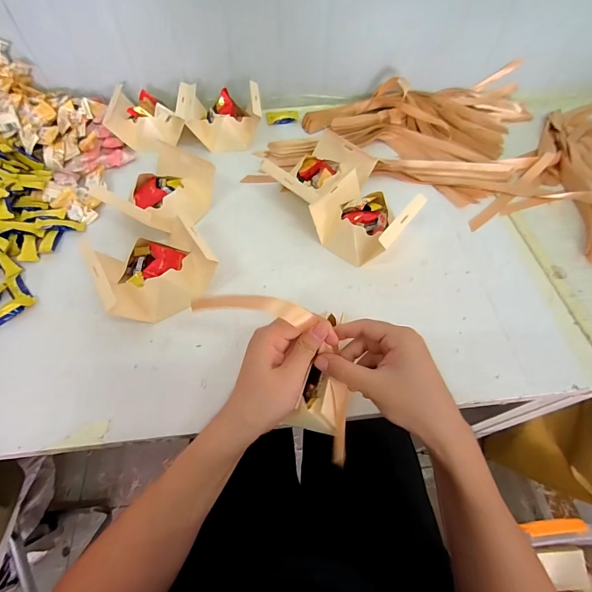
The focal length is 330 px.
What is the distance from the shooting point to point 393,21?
682 mm

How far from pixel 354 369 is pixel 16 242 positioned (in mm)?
548

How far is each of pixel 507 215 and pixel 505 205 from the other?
0.73 inches

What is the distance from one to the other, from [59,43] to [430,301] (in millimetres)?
818

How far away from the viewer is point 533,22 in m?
0.684

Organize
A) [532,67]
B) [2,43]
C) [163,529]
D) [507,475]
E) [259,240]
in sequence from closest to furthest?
1. [163,529]
2. [259,240]
3. [2,43]
4. [532,67]
5. [507,475]

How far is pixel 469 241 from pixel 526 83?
0.501 metres

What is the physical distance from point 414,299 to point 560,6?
697mm

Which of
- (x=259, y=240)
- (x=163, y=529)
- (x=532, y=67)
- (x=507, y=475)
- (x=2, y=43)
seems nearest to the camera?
(x=163, y=529)

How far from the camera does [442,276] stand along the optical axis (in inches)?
20.17

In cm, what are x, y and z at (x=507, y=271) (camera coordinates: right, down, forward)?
(33.3, -3.8, 52.7)

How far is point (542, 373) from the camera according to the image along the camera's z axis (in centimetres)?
44.2

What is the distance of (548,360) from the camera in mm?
452

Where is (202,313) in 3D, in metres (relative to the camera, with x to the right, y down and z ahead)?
(-0.133, 0.025, 0.477)

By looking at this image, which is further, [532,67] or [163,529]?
[532,67]

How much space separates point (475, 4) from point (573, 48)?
245mm

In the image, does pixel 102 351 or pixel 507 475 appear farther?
pixel 507 475

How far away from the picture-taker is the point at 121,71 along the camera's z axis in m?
0.682

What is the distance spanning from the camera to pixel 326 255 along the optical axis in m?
0.540

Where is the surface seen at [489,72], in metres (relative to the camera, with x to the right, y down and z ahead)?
(0.433, -0.500, 0.750)

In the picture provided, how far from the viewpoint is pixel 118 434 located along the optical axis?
0.391m

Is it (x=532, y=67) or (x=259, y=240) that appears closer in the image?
(x=259, y=240)

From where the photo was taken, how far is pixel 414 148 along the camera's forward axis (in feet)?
2.204
